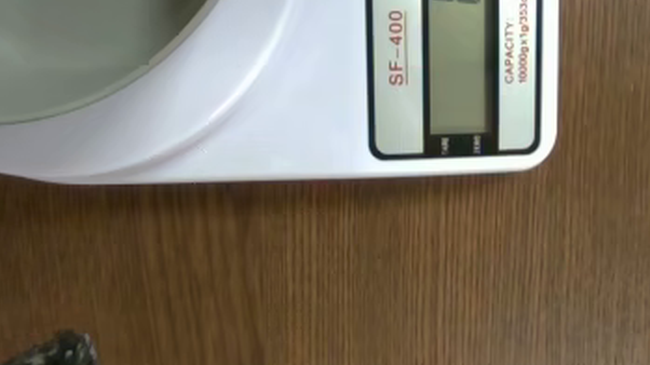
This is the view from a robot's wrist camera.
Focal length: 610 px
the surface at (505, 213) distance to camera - 21.0 cm
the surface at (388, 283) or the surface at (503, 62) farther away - The surface at (388, 283)
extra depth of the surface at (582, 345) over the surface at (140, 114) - 4.0 cm
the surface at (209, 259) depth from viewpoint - 22.0 cm
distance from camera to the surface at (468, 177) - 20.9 cm
